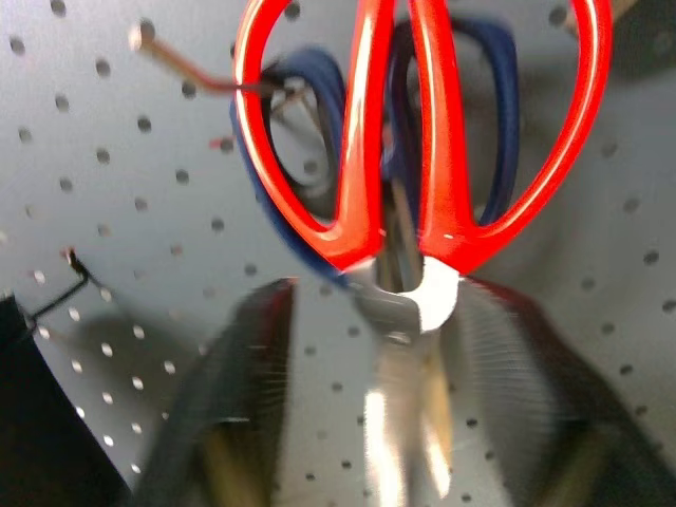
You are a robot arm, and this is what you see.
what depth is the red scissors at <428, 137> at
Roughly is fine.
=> 10 centimeters
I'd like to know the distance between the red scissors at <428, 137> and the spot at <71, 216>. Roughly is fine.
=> 16 centimeters
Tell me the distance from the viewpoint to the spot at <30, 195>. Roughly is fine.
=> 18 centimeters
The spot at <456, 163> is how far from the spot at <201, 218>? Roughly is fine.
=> 12 centimeters
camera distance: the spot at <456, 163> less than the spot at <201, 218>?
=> yes
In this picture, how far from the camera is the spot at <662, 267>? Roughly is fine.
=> 16 centimeters
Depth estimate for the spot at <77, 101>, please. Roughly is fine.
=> 16 centimeters
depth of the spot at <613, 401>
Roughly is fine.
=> 6 centimeters
